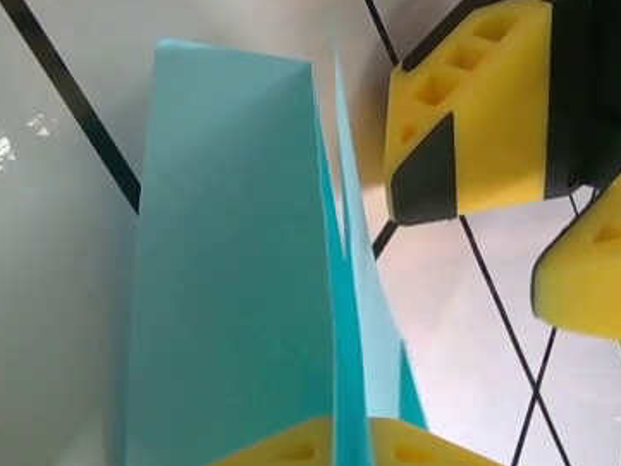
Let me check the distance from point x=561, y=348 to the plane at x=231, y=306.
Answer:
Roughly 200 mm.
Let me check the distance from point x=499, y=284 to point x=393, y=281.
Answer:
Roughly 68 mm.
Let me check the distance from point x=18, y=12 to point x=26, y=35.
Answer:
Roughly 4 mm.
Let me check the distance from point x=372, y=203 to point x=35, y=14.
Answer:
Roughly 94 mm.
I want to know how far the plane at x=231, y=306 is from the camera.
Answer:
Roughly 112 mm.
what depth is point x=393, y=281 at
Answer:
Roughly 178 mm.
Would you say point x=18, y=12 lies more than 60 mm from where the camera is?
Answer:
Yes.
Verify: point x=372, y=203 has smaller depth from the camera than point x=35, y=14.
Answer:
No.
